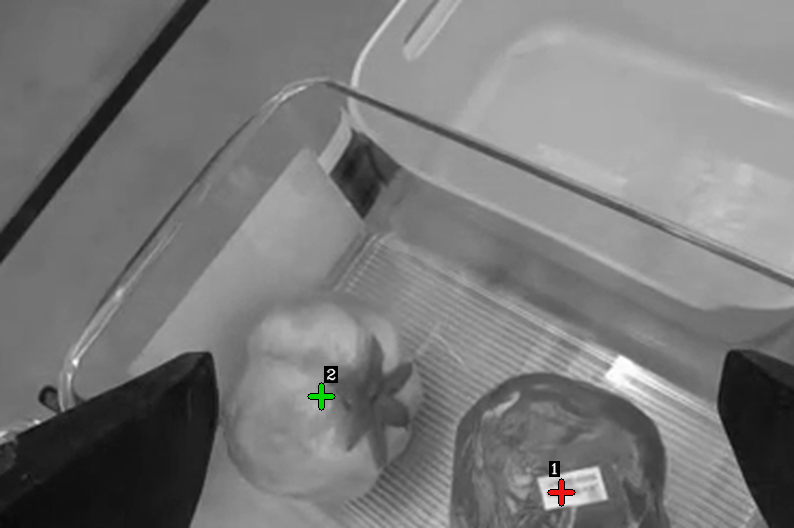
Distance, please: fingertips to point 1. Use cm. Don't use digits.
Twelve centimetres

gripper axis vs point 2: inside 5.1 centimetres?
Nope

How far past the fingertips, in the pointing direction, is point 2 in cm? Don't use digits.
Twelve centimetres

